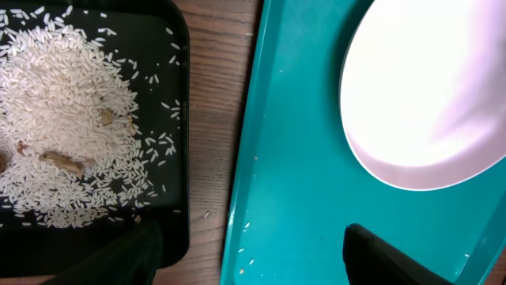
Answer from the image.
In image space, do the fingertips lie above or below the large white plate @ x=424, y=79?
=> below
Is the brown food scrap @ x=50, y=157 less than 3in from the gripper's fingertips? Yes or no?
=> no
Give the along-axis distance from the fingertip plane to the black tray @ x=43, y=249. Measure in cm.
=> approximately 6.9cm
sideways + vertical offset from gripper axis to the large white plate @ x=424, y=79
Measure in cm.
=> right: 13.9cm, up: 2.8cm
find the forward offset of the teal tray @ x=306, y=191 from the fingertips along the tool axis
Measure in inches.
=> approximately 4.7in
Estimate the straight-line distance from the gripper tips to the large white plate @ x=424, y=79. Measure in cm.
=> approximately 19.7cm
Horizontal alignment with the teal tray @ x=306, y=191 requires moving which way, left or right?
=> right
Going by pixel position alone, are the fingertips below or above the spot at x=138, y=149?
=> below
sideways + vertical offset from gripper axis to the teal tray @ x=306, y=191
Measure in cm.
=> right: 4.8cm, down: 6.9cm
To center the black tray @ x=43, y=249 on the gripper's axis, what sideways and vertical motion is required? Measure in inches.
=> left: 6.4in, down: 3.5in
